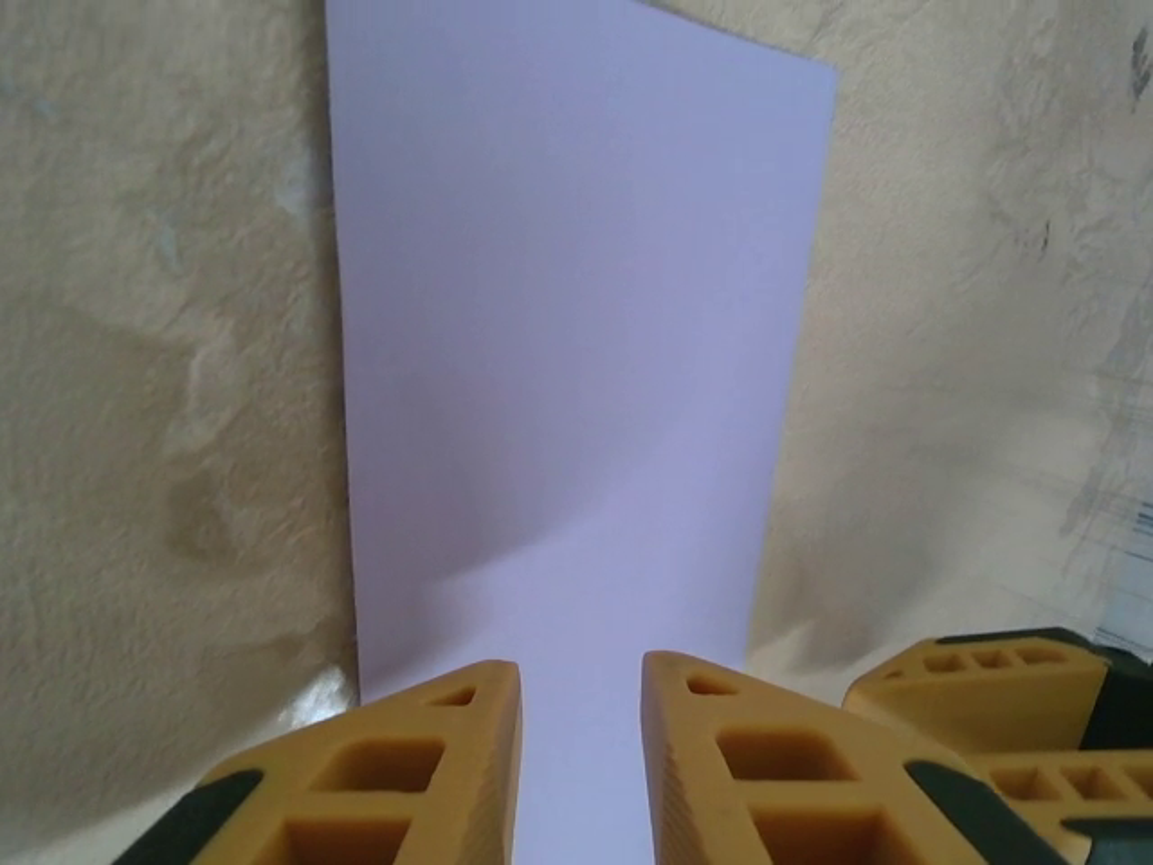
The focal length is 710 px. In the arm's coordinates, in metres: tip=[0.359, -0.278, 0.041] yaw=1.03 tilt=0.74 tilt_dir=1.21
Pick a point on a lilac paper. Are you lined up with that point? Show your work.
Lilac paper: pixel (579, 181)
Going straight down, the gripper lands at: (478, 612)
Offset right in the image ≈ 0.017 m
Offset up in the image ≈ 0.064 m
Image right, in the arm's axes = (cos(yaw), sin(yaw)) = (cos(1.03), sin(1.03)) = (0.515, 0.857)
Image up, in the arm's axes = (-sin(yaw), cos(yaw)) = (-0.857, 0.515)
Move = offset right * image right + offset up * image up = 0.017 * (0.515, 0.857) + 0.064 * (-0.857, 0.515) = (-0.046, 0.048) m
Goal = tip + move = (0.359, -0.278) + (-0.046, 0.048) = (0.313, -0.230) m
Distance to move = sqrt((-0.046)^2 + 0.048^2) = 0.066 m
Lined up (within 0.02 m)? 0.066 >= 0.02, so no
